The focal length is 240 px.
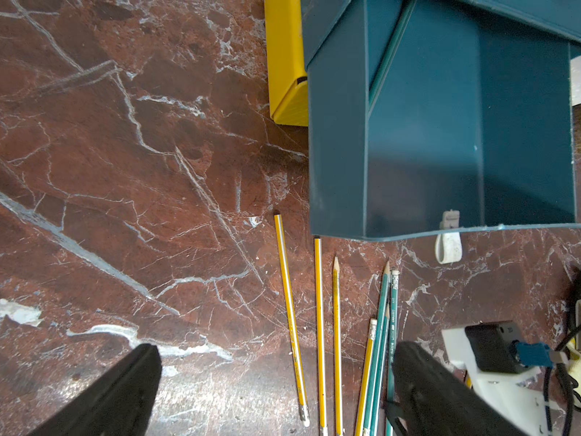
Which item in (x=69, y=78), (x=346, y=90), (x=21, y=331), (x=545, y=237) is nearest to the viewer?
(x=346, y=90)

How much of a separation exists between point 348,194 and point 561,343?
484mm

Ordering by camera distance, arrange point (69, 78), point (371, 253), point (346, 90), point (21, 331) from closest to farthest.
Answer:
point (346, 90)
point (21, 331)
point (69, 78)
point (371, 253)

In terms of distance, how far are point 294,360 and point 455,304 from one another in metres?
0.23

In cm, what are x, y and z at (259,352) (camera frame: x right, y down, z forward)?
(-2.9, 11.7, 22.5)

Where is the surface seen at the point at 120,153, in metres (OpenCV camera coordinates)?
(-0.139, -0.050, 0.191)

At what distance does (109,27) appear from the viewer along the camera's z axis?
0.19 meters

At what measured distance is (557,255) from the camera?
0.43m

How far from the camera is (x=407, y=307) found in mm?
298

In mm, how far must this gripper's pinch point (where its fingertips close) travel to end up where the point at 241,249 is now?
137

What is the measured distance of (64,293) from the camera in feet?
0.56

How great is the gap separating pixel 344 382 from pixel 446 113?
26.1 centimetres

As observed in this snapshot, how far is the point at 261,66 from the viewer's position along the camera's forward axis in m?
0.24

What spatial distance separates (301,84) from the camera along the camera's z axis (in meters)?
0.18

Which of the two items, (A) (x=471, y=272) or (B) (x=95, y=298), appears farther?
(A) (x=471, y=272)

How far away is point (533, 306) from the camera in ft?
1.29

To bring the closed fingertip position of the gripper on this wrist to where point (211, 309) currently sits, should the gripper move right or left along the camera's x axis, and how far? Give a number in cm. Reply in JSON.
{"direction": "left", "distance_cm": 6.4}

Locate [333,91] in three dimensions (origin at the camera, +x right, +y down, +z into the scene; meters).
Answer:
(0.023, -0.067, 0.138)

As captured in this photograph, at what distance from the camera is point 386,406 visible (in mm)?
274

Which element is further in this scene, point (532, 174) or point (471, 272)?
point (471, 272)

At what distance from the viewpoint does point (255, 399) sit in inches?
8.70

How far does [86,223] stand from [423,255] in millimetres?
351

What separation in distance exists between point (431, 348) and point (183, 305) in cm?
29.2

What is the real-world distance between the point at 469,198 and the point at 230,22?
0.901 ft

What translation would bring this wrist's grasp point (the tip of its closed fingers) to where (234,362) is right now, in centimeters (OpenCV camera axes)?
(-4.5, 7.0, 12.0)

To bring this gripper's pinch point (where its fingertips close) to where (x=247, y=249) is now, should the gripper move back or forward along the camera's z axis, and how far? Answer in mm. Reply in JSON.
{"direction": "forward", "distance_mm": 131}

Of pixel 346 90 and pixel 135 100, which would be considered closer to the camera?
pixel 346 90
